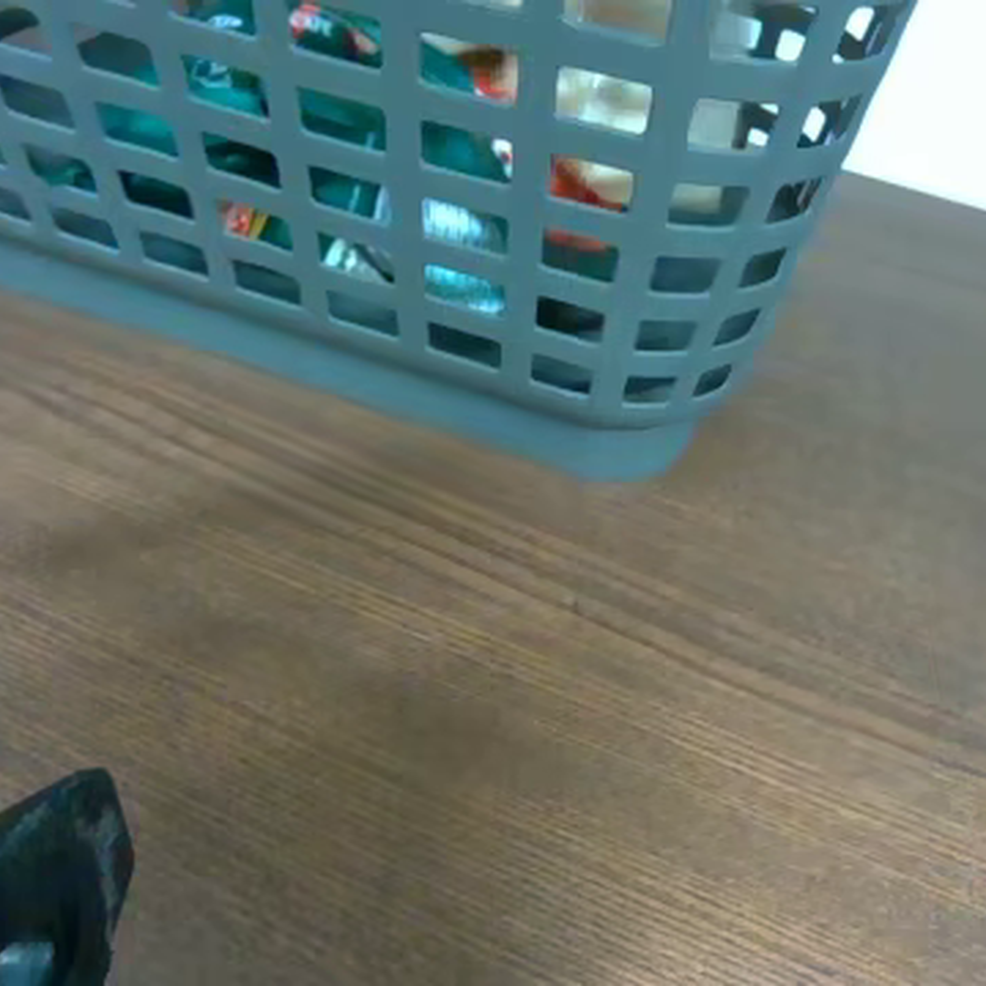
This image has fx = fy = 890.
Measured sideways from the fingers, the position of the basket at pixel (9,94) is 0.184 meters left.
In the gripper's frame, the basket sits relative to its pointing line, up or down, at 0.069 meters up.
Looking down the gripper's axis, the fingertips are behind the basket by 0.240 meters.
